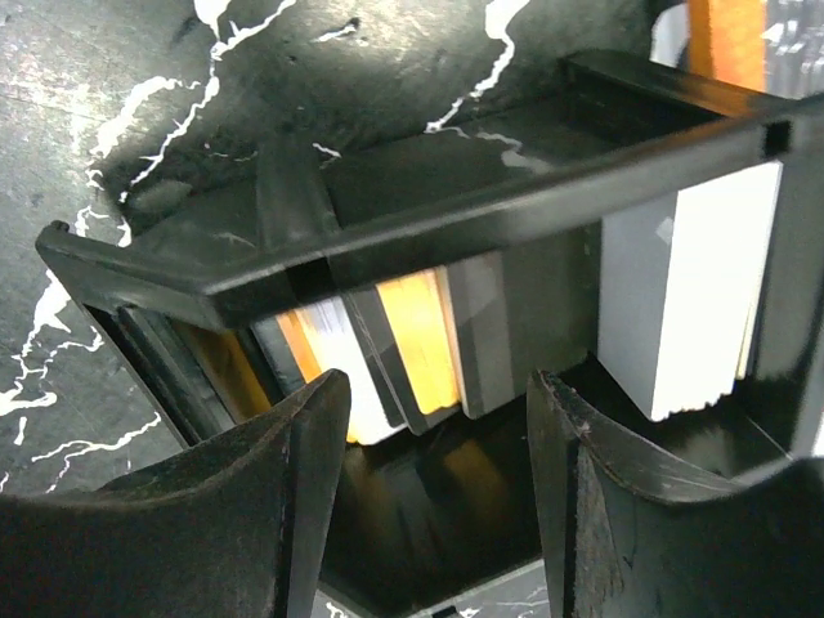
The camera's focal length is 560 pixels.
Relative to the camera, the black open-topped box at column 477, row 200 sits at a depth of 0.093 meters.
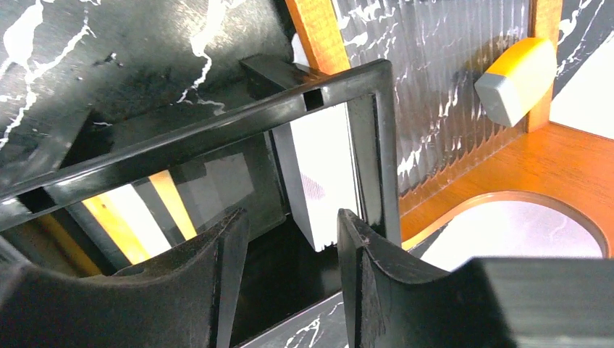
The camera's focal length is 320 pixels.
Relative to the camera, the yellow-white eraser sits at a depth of 0.215 meters.
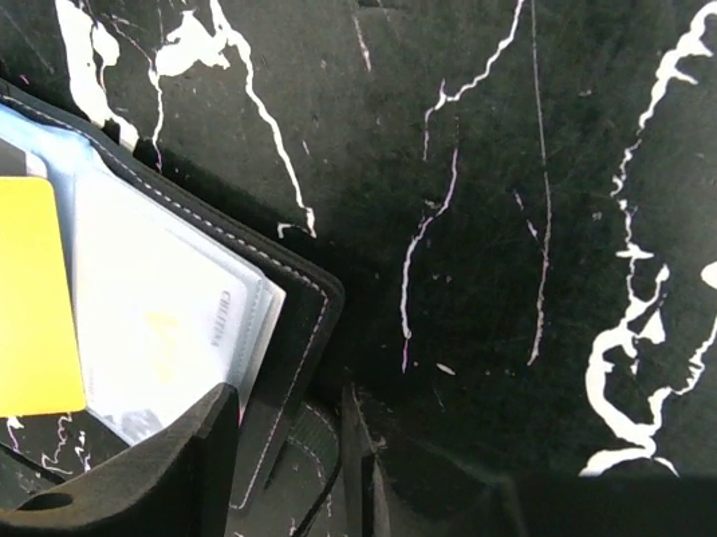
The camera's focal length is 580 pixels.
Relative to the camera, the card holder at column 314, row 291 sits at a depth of 0.134 meters.
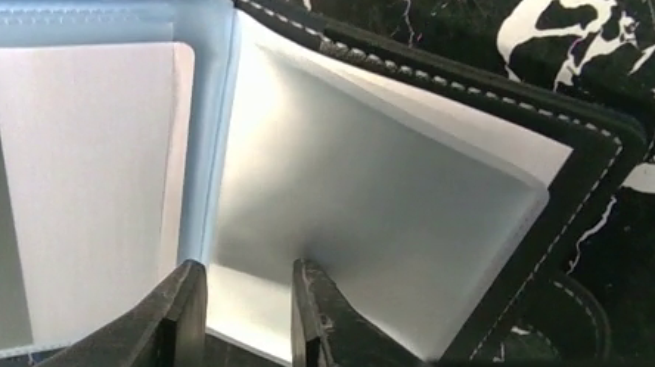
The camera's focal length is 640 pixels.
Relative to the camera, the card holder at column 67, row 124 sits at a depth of 0.126 meters.
